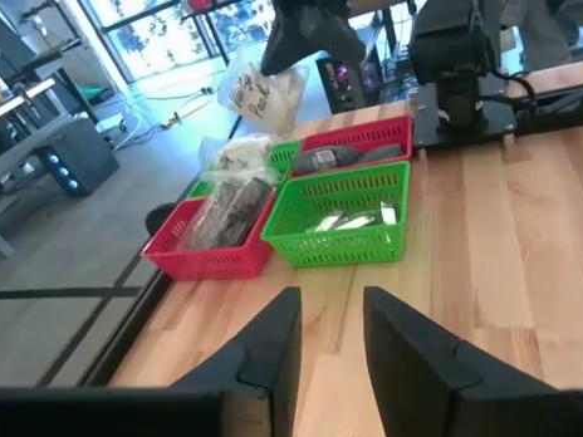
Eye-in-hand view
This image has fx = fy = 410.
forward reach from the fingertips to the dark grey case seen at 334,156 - 42.8 cm.
